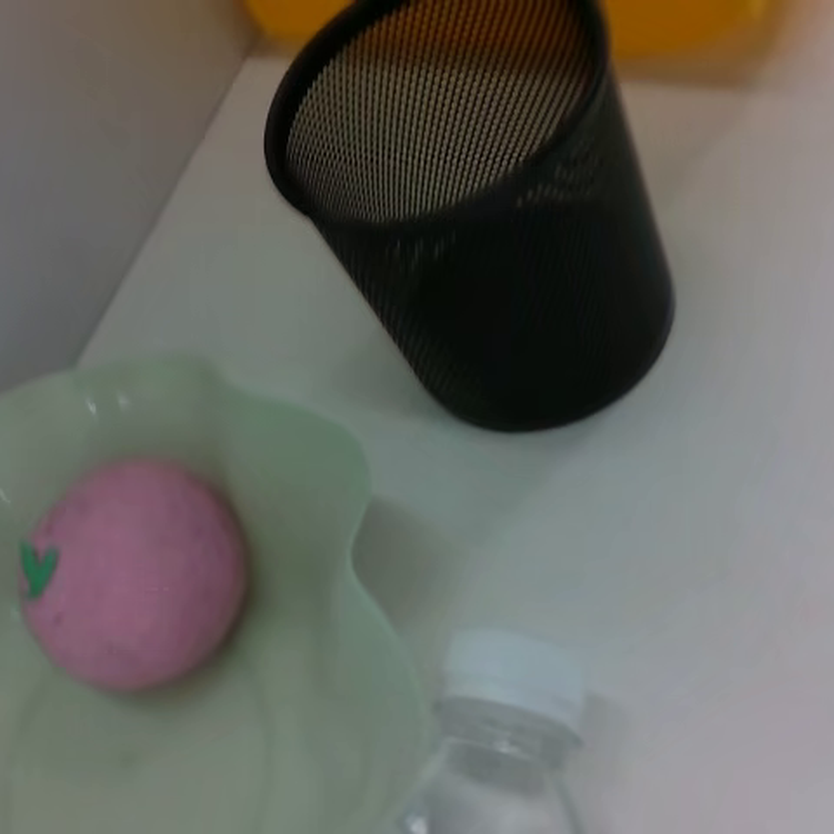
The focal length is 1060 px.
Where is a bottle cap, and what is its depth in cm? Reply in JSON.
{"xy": [494, 668], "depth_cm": 27.5}
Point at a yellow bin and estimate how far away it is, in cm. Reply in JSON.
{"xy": [648, 26], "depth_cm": 32.6}
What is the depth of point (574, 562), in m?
0.279
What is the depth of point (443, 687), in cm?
27.8
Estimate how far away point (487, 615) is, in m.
0.282
